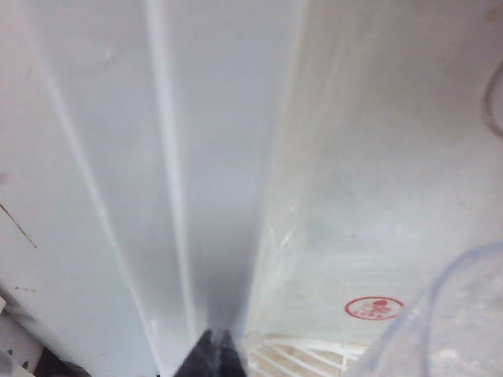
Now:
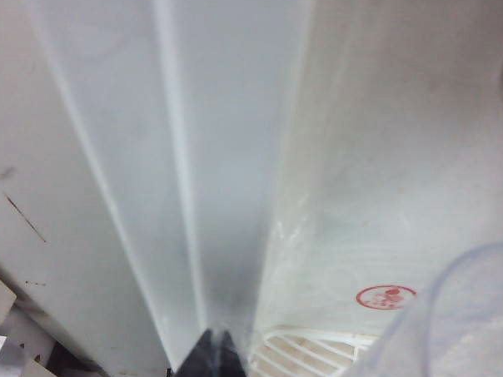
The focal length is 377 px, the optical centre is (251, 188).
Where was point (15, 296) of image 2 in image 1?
[4, 302]
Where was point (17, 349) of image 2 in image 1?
[4, 356]
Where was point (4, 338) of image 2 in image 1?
out of view
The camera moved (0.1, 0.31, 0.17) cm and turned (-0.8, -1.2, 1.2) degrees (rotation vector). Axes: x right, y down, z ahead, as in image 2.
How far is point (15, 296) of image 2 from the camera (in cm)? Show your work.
Match in image 1: (4, 302)
Lens distortion: small
Corrected for the turn = (4, 302) rotated by (0.8, 1.2, -1.2) degrees = (18, 300)
Shift in y = 300 - 296 = 4 px, too small to triangulate
Depth by eye: about 23.5 cm
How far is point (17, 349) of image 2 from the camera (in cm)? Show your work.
Match in image 1: (4, 356)
Lens distortion: small
Corrected for the turn = (4, 356) rotated by (0.8, 1.2, -1.2) degrees = (20, 353)
Shift in y = 353 - 349 = 4 px, too small to triangulate
Depth by eye: about 23.9 cm
